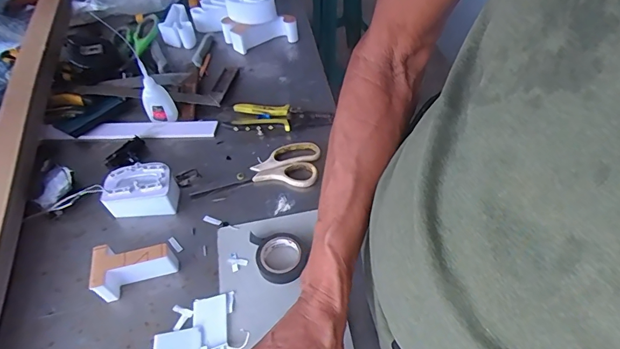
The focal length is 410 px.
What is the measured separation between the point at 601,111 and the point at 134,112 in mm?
681

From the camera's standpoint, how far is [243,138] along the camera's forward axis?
65.5 centimetres

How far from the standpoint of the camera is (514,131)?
0.23 metres

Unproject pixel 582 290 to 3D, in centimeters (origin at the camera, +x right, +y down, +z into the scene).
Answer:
(14.6, 6.2, 21.1)

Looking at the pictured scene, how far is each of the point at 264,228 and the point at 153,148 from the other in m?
0.24

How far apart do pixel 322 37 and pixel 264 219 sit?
129.9 centimetres

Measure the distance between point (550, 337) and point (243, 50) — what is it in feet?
2.33

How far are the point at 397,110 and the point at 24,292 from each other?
480mm

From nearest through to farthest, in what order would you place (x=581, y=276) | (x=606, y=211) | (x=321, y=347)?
(x=606, y=211), (x=581, y=276), (x=321, y=347)

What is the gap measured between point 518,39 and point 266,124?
0.48 m

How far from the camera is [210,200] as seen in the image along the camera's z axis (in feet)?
1.92

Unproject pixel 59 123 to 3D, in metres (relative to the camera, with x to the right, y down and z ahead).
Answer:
(-0.394, -0.082, 0.685)

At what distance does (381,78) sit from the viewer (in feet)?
1.25

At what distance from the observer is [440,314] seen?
25.7cm

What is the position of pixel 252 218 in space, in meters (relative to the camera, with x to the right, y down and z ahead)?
(-0.076, 0.059, 0.558)

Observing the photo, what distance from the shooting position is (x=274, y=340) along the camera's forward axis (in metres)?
0.36

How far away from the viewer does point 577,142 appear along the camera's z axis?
19.7 centimetres

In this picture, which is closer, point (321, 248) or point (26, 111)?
point (321, 248)

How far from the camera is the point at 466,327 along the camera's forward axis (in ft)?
0.80

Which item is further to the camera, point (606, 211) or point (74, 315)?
point (74, 315)

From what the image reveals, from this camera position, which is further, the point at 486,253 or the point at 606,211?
the point at 486,253

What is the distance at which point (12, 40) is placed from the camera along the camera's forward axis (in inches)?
31.85

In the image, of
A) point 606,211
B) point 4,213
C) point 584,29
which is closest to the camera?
point 584,29
